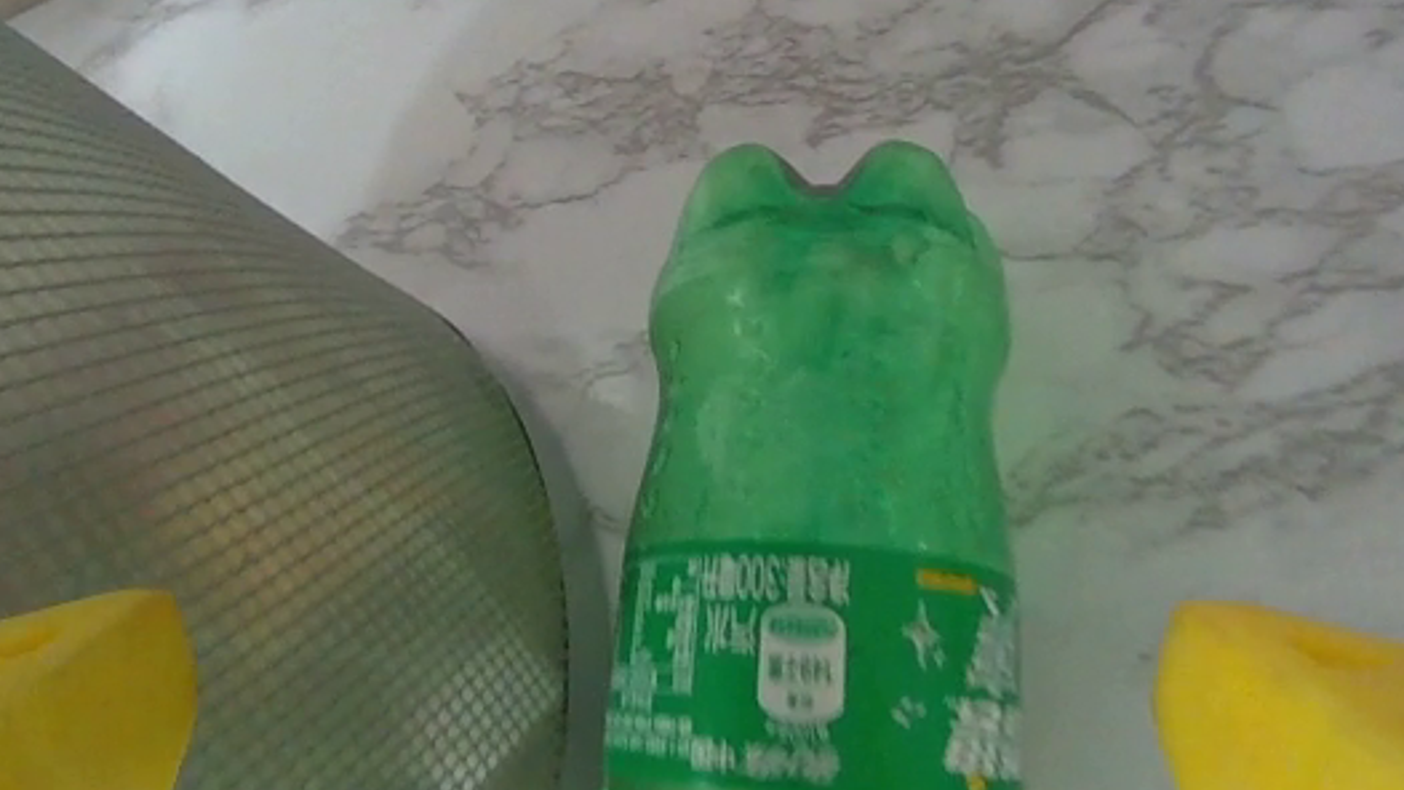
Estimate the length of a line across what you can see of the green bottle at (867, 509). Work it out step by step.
Real size ≈ 5.5 cm
Edges: (633, 509), (1004, 509)
Size in pixels = 1004 - 633 = 371 px
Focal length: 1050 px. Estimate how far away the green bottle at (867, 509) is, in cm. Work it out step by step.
Depth = focal length × real size / size in pixels = 1050 × 5.5 / 371 = 15.6 cm
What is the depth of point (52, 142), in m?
0.14
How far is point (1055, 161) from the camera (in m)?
0.21
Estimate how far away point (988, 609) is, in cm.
14.4
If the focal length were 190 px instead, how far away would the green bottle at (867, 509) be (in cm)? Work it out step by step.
Depth = focal length × real size / size in pixels = 190 × 5.5 / 371 = 2.8 cm
